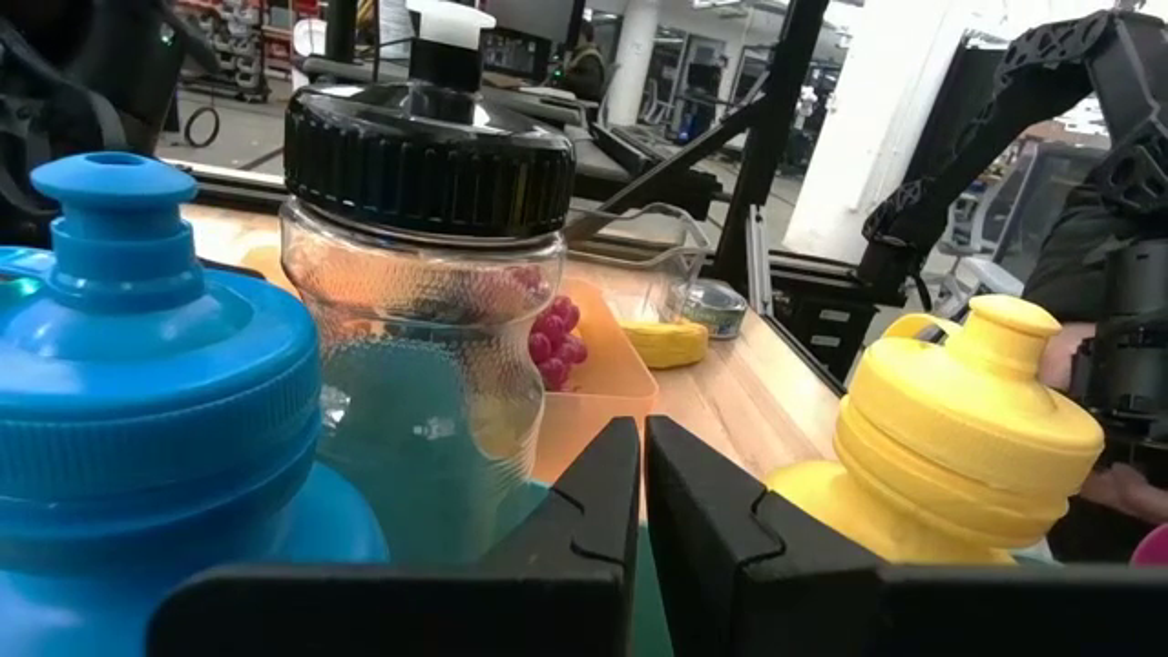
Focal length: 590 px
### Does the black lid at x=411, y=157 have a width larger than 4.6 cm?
no

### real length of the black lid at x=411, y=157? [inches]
2.4 in

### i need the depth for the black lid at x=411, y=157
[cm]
11.6 cm

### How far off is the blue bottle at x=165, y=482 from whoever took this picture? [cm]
7.7 cm

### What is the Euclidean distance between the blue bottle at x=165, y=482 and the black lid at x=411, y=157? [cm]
7.0 cm

